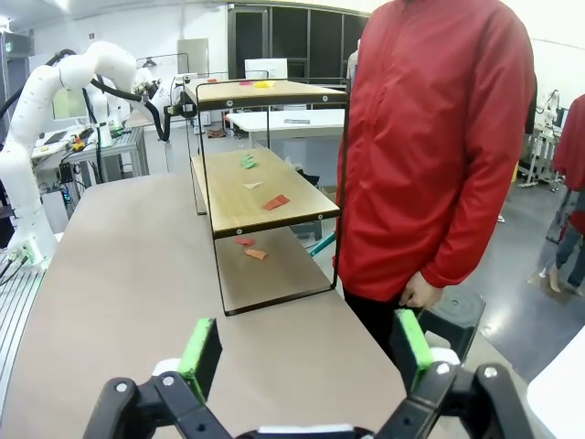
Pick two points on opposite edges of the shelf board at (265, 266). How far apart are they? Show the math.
Actual span: about 19.1 cm
Endpoints: (221, 278), (310, 256)
Span in pixels = sqrt((310 - 221)^2 + (278 - 256)^2) = 92 px
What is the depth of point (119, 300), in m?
0.552
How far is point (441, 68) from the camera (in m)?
0.455
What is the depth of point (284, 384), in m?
0.415
